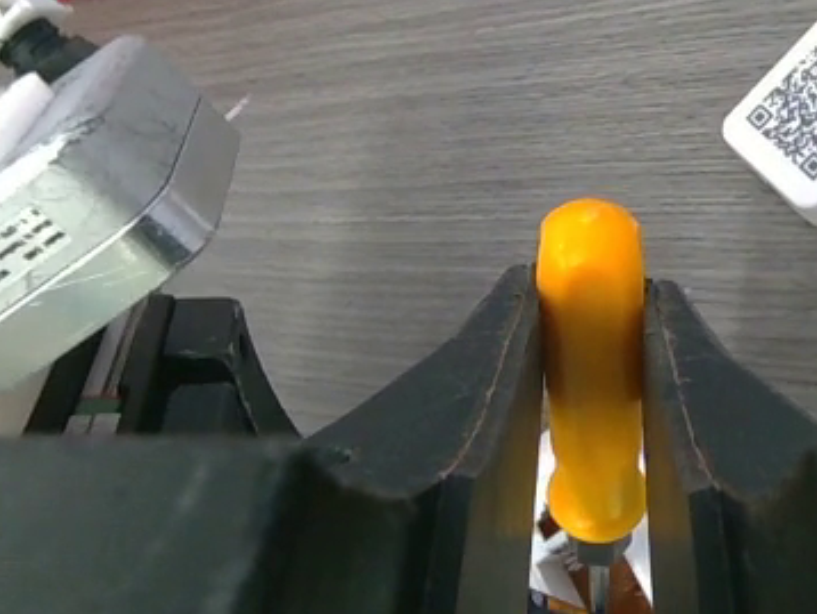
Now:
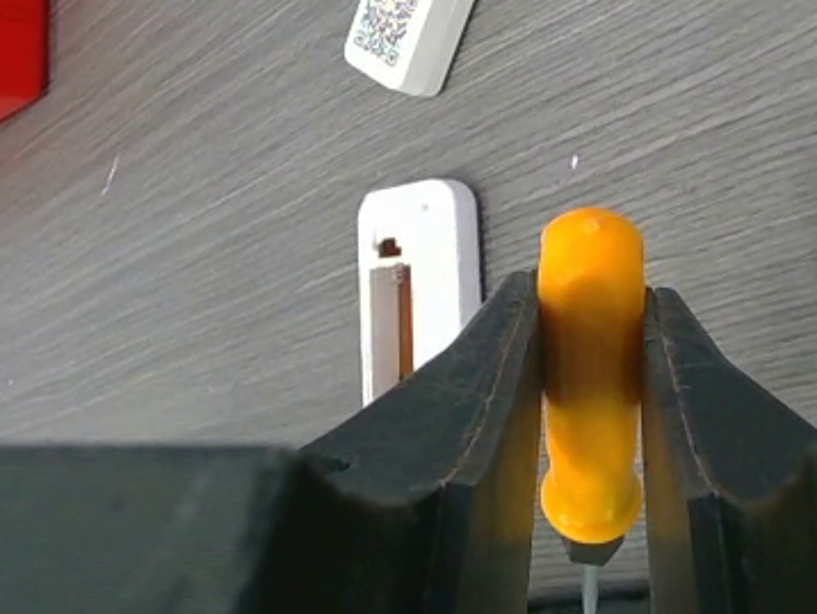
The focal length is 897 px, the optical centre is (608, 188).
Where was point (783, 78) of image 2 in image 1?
out of view
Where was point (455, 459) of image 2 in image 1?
on the gripper
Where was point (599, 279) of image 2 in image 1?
moved
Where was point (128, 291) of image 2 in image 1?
[205, 272]
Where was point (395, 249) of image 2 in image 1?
hidden
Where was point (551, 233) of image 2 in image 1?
moved
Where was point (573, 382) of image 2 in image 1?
moved
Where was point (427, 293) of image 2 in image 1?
hidden
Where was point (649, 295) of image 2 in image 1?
on the gripper
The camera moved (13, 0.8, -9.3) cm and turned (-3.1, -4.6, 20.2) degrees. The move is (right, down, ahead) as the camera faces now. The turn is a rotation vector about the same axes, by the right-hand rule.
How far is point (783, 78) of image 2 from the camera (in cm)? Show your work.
Match in image 1: out of view, so can't triangulate
Depth ≈ 23.5 cm
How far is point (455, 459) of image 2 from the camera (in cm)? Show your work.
Match in image 1: it moves with the camera, so can't triangulate
Depth ≈ 7.3 cm
